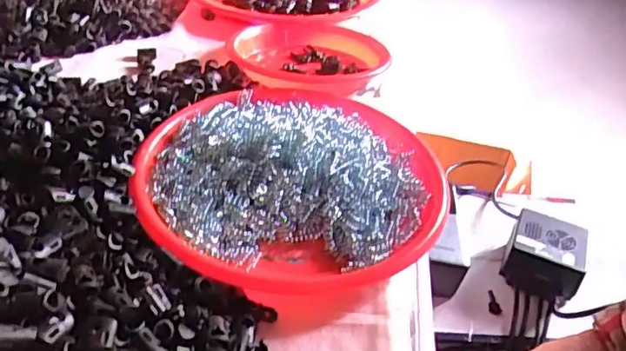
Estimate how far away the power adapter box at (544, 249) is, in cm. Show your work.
Endpoints: (507, 244), (585, 271)
Actual size ≈ 8.7 cm
Size in the image = √((585 − 507)² + (271 − 244)²) = 83 px
Focal length ≈ 560 px
Depth = focal length × actual size / size in the image = 560 × 8.7 / 83 = 58.7 cm
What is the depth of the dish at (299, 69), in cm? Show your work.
Endpoints: (225, 47), (389, 65)
Actual size ≈ 17.2 cm
Size in the image = √((389 − 225)² + (65 − 47)²) = 165 px
Depth = focal length × actual size / size in the image = 560 × 17.2 / 165 = 58.4 cm
